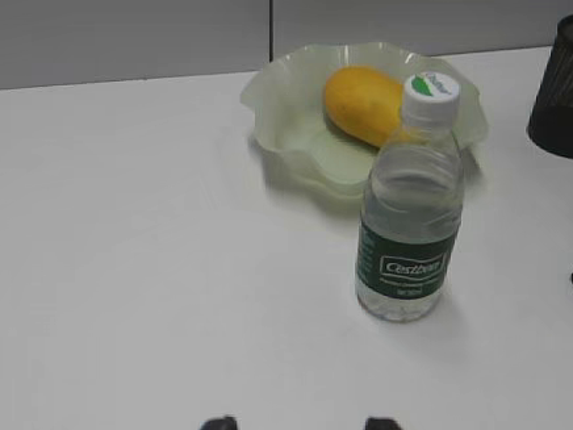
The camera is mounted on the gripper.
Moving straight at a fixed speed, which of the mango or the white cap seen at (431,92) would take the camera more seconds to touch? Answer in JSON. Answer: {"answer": "the mango"}
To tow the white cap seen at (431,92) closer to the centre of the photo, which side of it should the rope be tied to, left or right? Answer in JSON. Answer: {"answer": "left"}
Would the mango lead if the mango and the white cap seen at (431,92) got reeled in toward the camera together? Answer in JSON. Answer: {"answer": "no"}
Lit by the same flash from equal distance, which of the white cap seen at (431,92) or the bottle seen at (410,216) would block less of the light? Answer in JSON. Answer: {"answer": "the white cap"}
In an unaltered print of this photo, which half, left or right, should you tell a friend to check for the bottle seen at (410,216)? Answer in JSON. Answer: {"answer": "right"}
